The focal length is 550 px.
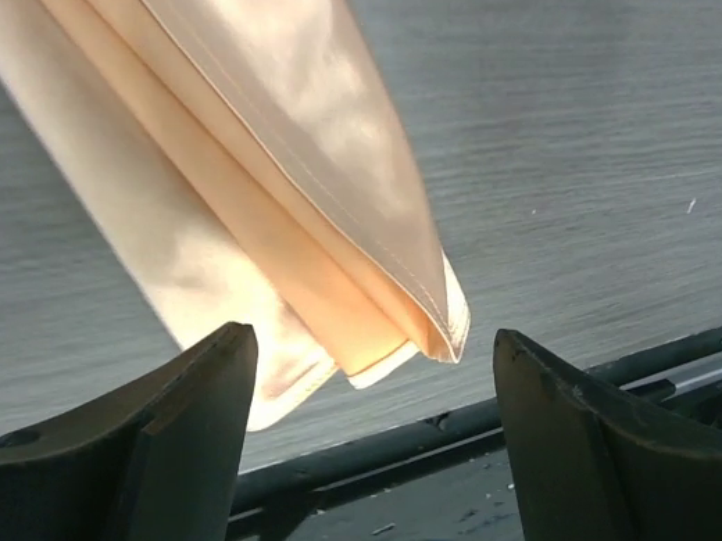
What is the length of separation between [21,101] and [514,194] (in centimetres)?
18.3

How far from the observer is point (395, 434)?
0.932 ft

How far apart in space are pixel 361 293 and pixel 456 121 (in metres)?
0.077

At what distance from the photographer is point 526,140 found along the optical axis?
0.230 metres

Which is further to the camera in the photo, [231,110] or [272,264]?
[272,264]

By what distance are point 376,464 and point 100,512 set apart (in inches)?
9.36

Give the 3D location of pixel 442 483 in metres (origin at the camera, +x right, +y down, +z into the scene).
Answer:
(0.047, 0.122, 0.309)

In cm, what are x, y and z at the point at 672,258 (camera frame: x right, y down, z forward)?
(18.0, -0.7, 30.5)

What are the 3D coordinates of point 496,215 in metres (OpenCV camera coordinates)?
(0.060, -0.024, 0.241)

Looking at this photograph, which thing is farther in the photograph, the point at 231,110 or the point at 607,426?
the point at 231,110

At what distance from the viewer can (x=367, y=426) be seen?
26.7cm

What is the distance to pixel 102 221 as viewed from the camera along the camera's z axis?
6.44 inches

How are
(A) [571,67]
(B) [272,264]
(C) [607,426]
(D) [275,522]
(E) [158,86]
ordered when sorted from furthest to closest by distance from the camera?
1. (D) [275,522]
2. (A) [571,67]
3. (B) [272,264]
4. (E) [158,86]
5. (C) [607,426]

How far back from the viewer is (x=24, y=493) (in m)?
0.056

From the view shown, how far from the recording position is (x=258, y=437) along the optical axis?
0.243 metres

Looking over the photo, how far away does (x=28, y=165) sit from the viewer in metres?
0.164

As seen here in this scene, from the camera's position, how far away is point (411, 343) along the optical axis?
0.714 ft

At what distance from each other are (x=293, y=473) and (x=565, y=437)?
0.206m

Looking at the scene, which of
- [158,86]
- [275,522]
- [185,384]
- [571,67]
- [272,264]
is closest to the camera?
[185,384]

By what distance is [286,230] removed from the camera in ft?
0.600

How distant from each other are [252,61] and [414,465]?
9.16 inches

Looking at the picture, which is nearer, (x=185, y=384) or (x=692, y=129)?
(x=185, y=384)

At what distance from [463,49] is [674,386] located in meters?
0.291
